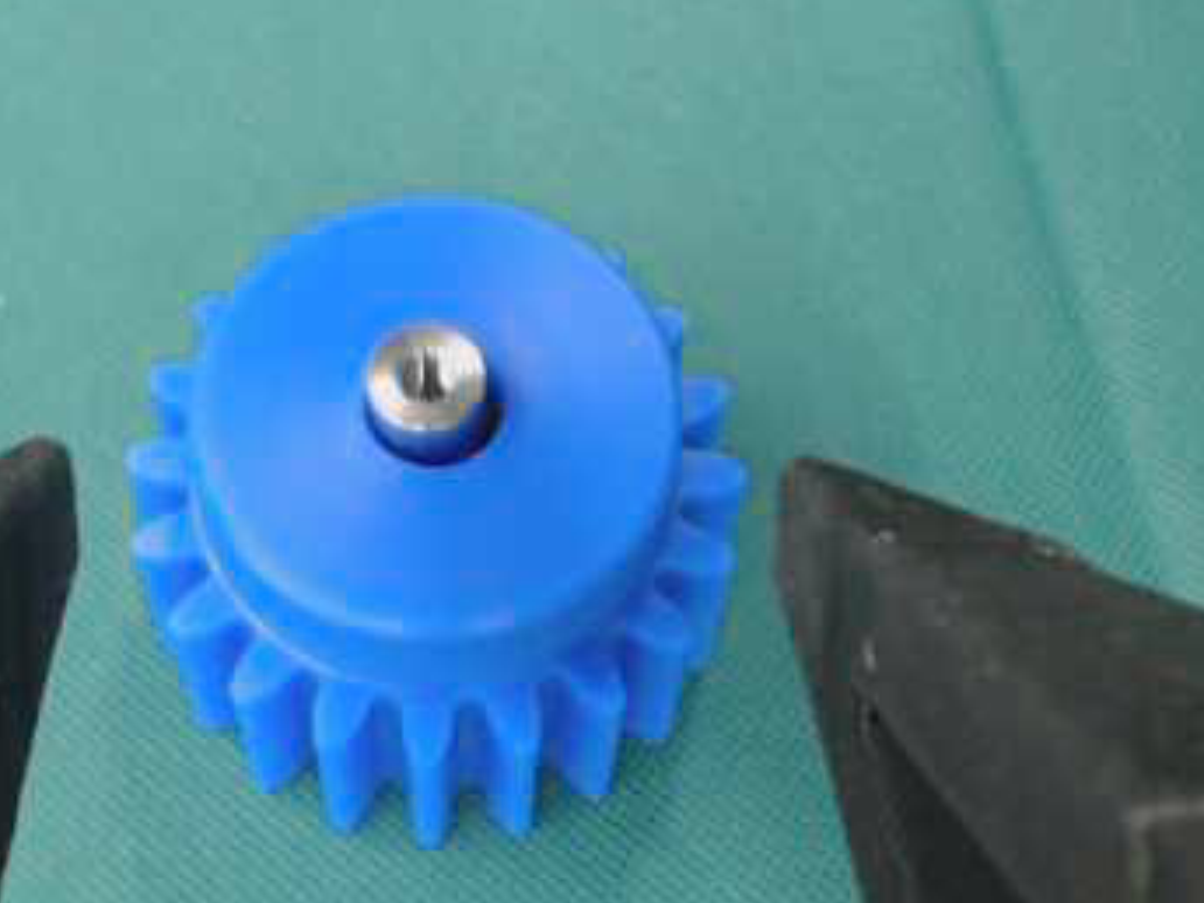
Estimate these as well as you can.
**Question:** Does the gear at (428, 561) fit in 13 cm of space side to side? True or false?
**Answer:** true

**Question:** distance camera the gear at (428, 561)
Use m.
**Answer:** 0.217 m or so.

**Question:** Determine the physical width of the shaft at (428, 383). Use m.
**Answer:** About 0.013 m, judging by the image.

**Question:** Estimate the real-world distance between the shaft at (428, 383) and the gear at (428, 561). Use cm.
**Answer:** Just about 1.8 cm.

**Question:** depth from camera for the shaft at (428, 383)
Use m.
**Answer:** Estimated at 0.222 m.

